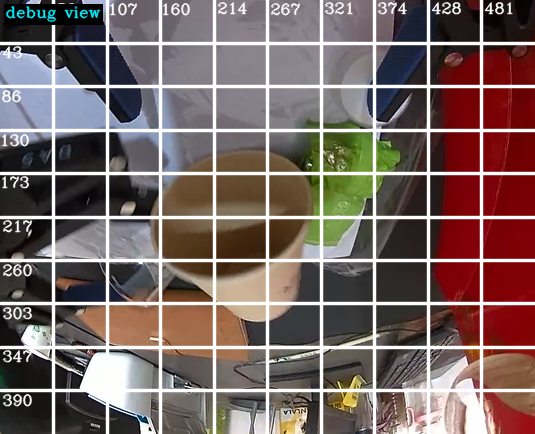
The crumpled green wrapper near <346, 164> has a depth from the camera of 127 millimeters.
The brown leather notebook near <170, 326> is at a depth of 266 millimeters.
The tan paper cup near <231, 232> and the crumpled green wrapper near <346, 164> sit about 84 millimeters from each other.
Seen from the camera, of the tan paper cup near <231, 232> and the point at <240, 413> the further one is the point at <240, 413>.
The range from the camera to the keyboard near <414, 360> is 424 millimeters.
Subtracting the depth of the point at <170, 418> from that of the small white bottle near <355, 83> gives -365 millimeters.
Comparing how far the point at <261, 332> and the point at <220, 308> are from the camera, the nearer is the point at <220, 308>.
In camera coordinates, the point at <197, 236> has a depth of 158 millimeters.
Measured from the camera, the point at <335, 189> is 138 millimeters away.
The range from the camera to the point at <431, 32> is 54 millimeters.
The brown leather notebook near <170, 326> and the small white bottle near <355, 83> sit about 276 millimeters from each other.
